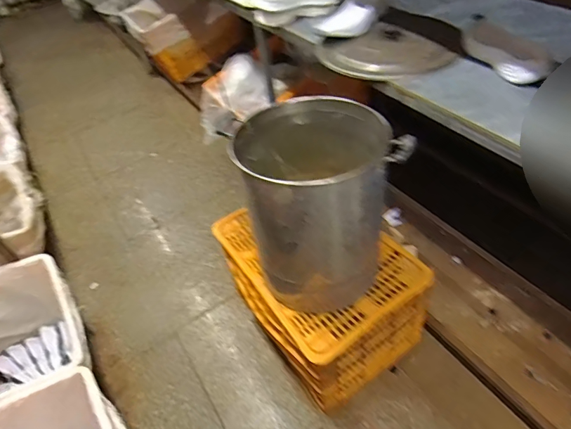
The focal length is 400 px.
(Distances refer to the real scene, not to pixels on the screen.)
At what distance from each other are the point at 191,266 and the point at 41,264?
64.4 centimetres

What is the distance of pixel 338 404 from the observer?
1347mm

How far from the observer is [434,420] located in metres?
1.30

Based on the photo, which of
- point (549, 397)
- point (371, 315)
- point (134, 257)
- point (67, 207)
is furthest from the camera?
point (67, 207)

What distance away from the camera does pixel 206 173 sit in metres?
2.31

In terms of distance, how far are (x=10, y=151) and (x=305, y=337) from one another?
1.57 meters

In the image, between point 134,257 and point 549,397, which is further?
point 134,257

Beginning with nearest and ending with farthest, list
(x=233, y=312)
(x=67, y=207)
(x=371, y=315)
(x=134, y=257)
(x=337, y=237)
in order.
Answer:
(x=337, y=237) < (x=371, y=315) < (x=233, y=312) < (x=134, y=257) < (x=67, y=207)

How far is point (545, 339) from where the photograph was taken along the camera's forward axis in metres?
1.40

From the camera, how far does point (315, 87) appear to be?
1799 millimetres

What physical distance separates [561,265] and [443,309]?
496mm

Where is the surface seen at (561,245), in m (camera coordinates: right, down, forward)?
(1.082, 0.123, 1.504)

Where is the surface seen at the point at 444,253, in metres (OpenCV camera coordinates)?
(0.712, 0.175, 1.746)

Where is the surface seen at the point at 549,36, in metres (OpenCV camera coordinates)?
(0.828, -0.556, 1.205)

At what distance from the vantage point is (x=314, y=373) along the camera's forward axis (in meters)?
1.17

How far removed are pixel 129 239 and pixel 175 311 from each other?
1.742 feet

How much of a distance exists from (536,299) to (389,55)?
3.314 feet

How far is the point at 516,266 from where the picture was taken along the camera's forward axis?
5.711 feet

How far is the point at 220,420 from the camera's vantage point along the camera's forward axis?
1.38m

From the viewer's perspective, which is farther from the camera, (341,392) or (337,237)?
(341,392)

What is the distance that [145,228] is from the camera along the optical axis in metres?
2.08

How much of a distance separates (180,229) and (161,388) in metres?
0.78

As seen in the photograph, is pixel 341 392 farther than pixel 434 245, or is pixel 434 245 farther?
pixel 434 245
